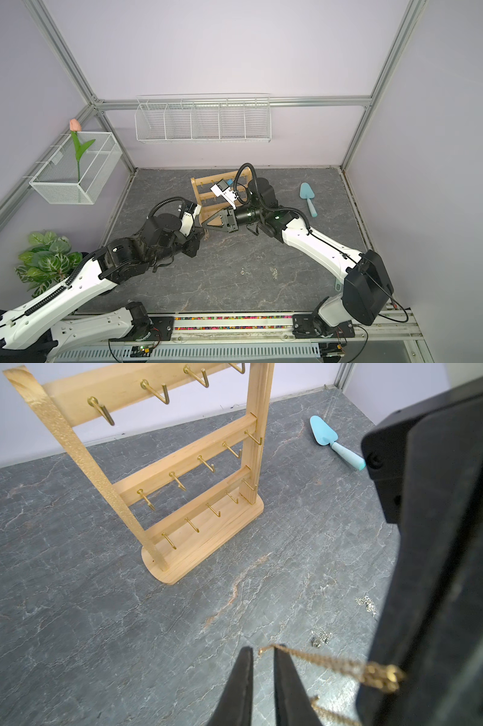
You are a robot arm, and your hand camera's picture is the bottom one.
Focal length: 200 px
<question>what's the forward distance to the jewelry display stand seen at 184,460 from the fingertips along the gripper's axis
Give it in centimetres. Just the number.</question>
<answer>19.5</answer>
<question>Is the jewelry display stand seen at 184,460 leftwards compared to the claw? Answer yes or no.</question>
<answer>Yes.</answer>
